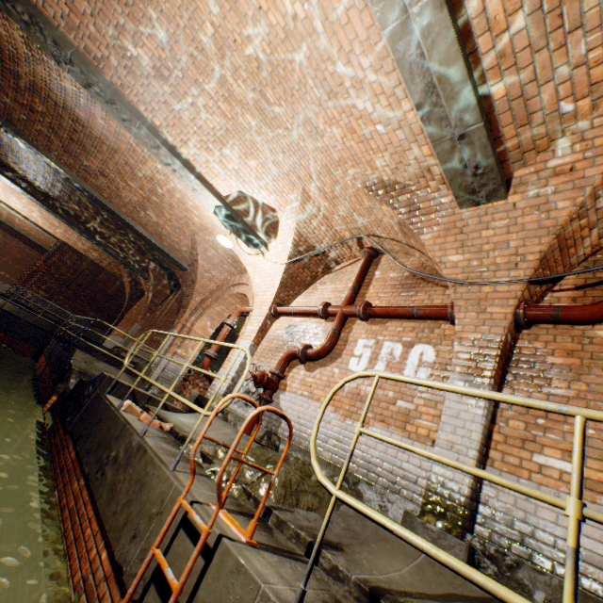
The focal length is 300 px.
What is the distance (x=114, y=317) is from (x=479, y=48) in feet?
66.5

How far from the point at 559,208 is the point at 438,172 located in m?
1.42

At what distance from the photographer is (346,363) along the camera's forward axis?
523 centimetres

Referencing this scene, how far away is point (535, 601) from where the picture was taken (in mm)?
2404

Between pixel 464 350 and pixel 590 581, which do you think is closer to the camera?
pixel 590 581

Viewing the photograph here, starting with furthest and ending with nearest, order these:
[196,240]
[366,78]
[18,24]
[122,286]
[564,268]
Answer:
1. [122,286]
2. [196,240]
3. [18,24]
4. [564,268]
5. [366,78]

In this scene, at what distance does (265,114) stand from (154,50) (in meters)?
1.90

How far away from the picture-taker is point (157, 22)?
4293mm

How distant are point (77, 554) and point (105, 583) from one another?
77 cm

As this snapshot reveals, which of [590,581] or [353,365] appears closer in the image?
[590,581]

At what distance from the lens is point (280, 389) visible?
5.87 meters

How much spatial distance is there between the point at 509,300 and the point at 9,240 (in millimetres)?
30821

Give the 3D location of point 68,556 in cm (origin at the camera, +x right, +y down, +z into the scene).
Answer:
(-231, 252, 298)

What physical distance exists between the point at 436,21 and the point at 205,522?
177 inches

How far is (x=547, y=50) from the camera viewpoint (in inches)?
108

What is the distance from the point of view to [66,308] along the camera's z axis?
16.6m

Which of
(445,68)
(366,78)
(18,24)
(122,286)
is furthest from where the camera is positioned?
(122,286)

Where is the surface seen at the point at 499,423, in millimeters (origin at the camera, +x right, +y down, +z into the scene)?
(2196, 1351, 3338)

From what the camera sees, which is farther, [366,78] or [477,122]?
[366,78]

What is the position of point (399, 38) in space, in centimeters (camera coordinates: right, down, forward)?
(94, -254, 291)

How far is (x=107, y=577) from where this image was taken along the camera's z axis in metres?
2.46

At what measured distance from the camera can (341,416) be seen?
4648 mm

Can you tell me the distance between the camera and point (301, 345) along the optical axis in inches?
230
